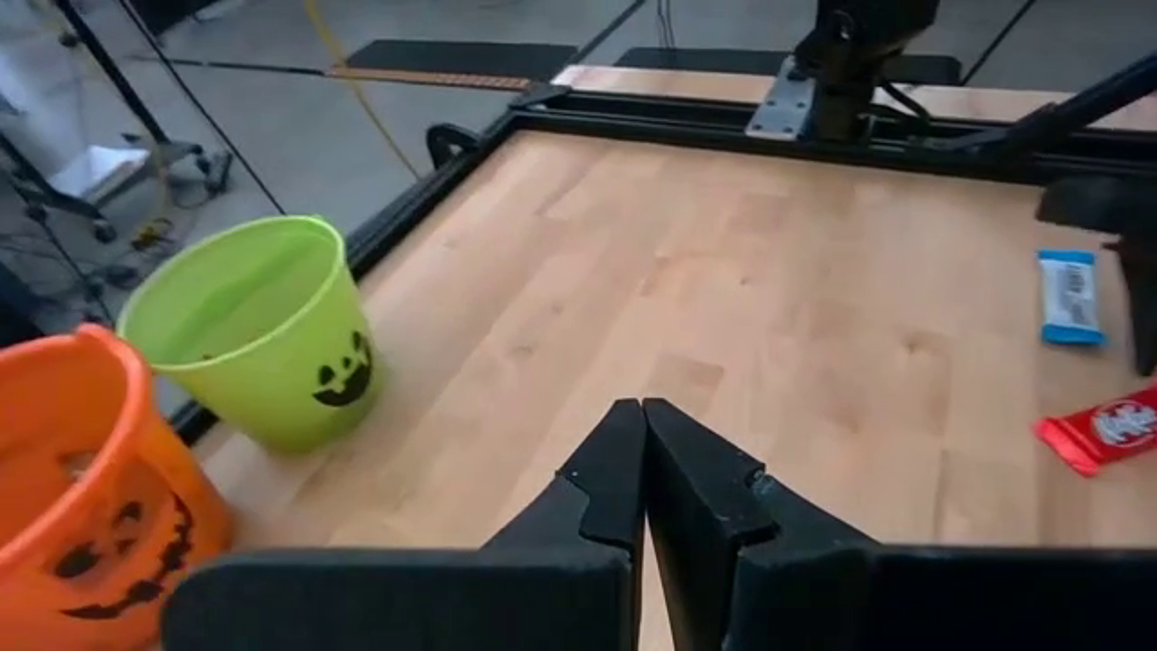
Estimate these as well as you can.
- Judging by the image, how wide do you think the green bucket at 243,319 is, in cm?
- 16.9 cm.
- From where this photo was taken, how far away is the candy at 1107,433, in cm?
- 33.1 cm.
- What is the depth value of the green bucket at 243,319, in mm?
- 446 mm.
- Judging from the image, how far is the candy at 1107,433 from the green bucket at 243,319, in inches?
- 22.7 in.
